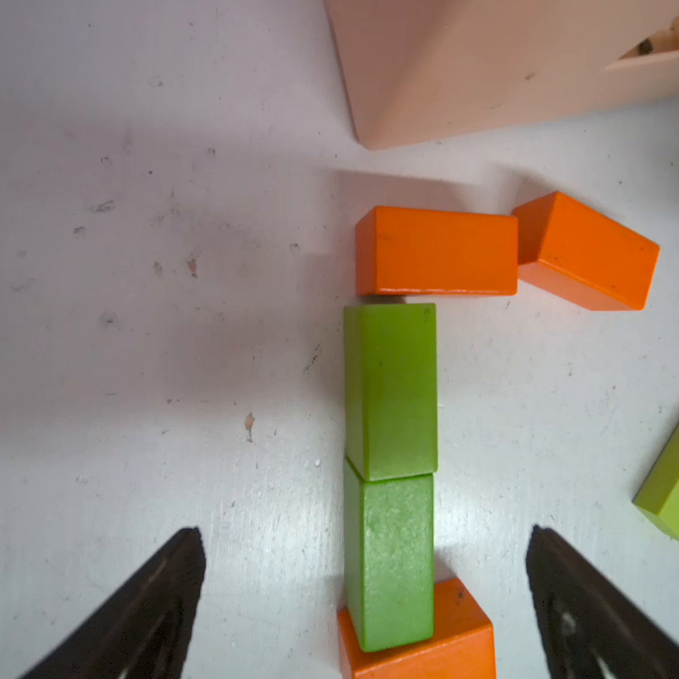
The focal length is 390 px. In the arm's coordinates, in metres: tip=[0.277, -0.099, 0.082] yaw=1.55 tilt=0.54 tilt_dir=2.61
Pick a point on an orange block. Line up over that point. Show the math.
Orange block: at (434, 251)
Where the gripper would land: (313, 458)
Error right in the image ≈ 0.039 m
Error up in the image ≈ 0.079 m
Image right, in the arm's axes = (cos(yaw), sin(yaw)) = (cos(1.55), sin(1.55)) = (0.021, 1.000)
Image up, in the arm's axes = (-sin(yaw), cos(yaw)) = (-1.000, 0.021)
Move = error right × image right + error up × image up = 0.039 × (0.021, 1.000) + 0.079 × (-1.000, 0.021) = (-0.078, 0.041) m
Target = tip + move = (0.277, -0.099) + (-0.078, 0.041) = (0.199, -0.058) m
Distance to move = √((-0.078)² + 0.041²) = 0.088 m
Lined up to begin with (within 0.02 m)? 0.088 ≥ 0.02, so no
